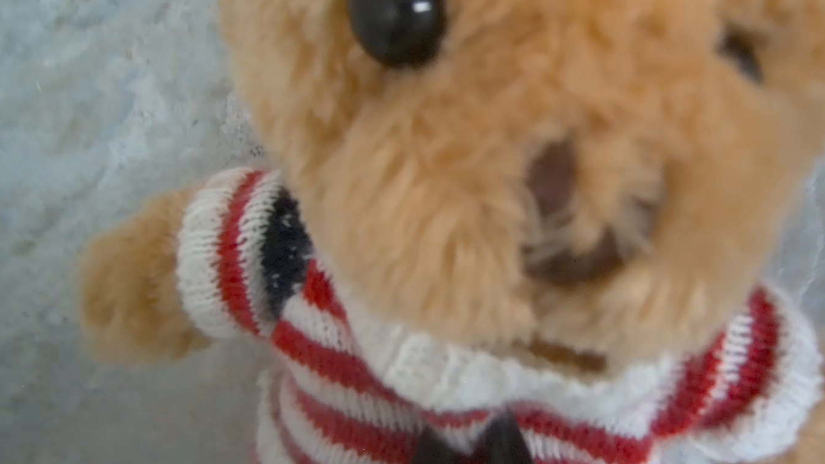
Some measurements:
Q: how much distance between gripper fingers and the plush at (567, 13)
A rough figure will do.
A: 8 centimeters
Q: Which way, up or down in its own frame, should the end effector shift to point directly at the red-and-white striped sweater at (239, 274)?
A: up
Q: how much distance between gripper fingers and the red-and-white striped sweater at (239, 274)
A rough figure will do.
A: 6 centimeters
